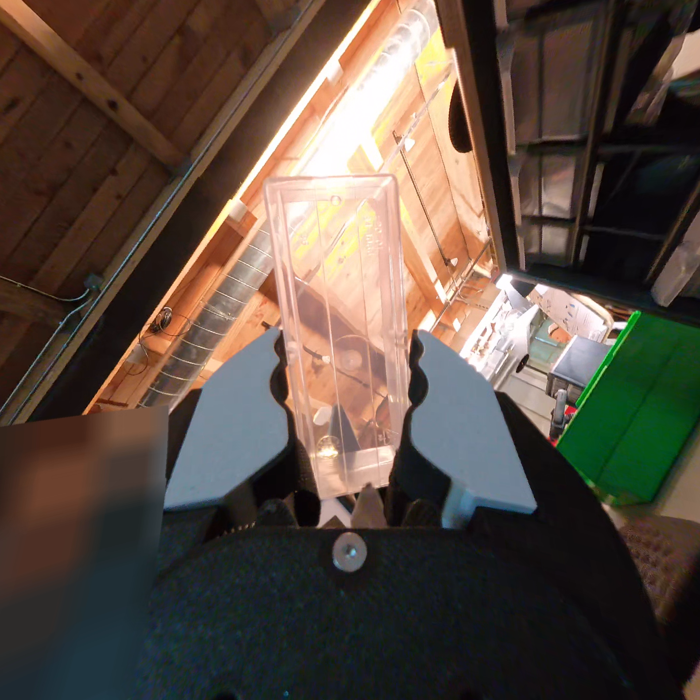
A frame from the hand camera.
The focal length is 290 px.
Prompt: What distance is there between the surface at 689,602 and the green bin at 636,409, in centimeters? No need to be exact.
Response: roughly 27 centimeters

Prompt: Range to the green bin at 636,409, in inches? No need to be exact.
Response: It's roughly 15 inches from the lens.

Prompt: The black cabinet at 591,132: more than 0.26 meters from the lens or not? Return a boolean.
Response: false

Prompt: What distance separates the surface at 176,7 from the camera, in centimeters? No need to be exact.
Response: Approximately 176 centimeters.

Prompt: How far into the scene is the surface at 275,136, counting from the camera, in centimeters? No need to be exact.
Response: 145 centimeters from the camera.

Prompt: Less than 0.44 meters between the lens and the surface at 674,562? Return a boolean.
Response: true

